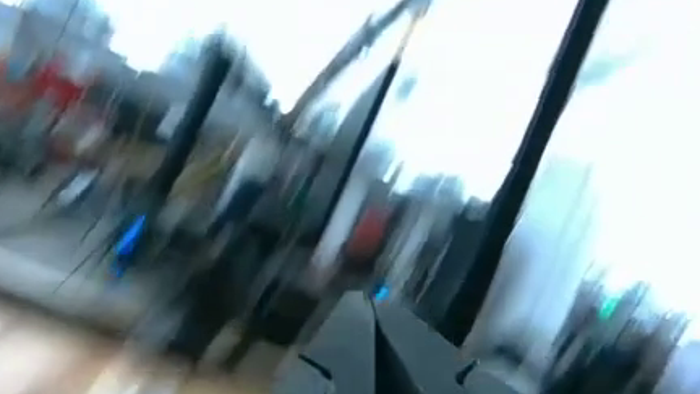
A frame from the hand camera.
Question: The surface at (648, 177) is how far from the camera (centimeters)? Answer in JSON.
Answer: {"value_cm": 241.3}

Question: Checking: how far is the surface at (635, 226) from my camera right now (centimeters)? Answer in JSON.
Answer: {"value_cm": 242.2}

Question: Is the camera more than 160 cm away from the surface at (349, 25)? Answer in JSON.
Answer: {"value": true}

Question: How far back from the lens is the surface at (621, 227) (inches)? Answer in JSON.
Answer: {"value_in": 96.0}

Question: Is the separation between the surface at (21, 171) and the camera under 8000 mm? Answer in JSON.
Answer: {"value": true}

